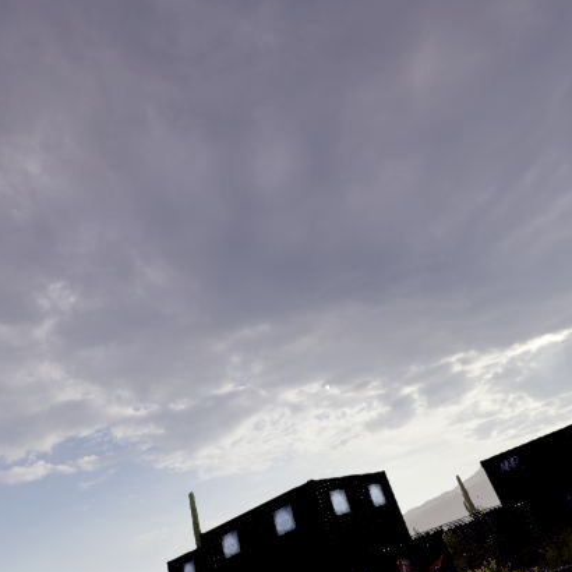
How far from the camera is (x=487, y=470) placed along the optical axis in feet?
85.9

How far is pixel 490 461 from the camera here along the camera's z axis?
26.3m

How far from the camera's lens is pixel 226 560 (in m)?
16.0

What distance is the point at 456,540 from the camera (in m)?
27.9

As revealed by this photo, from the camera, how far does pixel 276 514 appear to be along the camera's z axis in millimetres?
15039

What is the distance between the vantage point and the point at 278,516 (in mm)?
14974

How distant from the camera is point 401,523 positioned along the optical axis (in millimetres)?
16717
